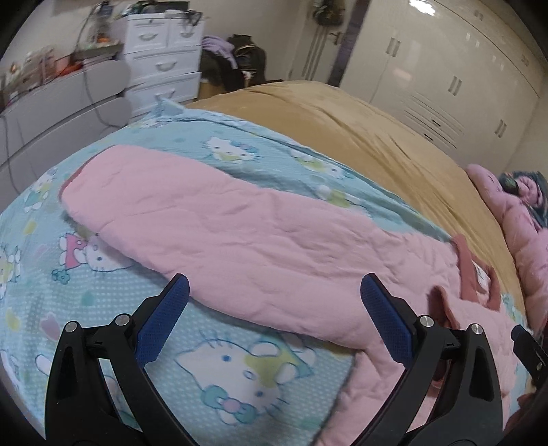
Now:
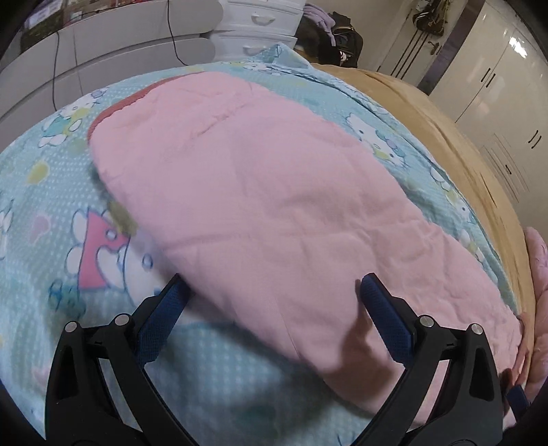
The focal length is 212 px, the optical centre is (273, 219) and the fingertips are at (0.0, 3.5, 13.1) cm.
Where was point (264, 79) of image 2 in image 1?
[150, 134]
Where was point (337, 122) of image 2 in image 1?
[195, 148]
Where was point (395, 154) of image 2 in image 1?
[248, 152]
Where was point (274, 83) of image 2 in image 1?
[156, 135]
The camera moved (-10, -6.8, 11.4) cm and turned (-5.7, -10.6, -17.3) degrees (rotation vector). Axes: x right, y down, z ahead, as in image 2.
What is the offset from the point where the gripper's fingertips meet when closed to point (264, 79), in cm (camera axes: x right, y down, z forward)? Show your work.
In image 1: (150, 134)
Lens distortion: too large to triangulate
Depth ≈ 24.3 cm
Right of the camera ≈ -1.3 cm
Down from the camera ≈ -18.9 cm
Offset = (right, down, depth) − fingertips = (-1.3, -18.9, 24.3) − (0.0, 3.5, 13.1) = (-1.3, -22.4, 11.2) cm
Between the fingers? no
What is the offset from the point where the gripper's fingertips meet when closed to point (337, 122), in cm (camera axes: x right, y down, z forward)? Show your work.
In image 1: (195, 148)
Lens distortion: too large to triangulate
Depth ≈ 22.6 cm
Right of the camera ≈ 7.6 cm
Down from the camera ≈ -11.5 cm
Offset = (right, down, depth) − fingertips = (7.6, -11.5, 22.6) − (0.0, 3.5, 13.1) = (7.6, -15.0, 9.5) cm
Between the fingers? no
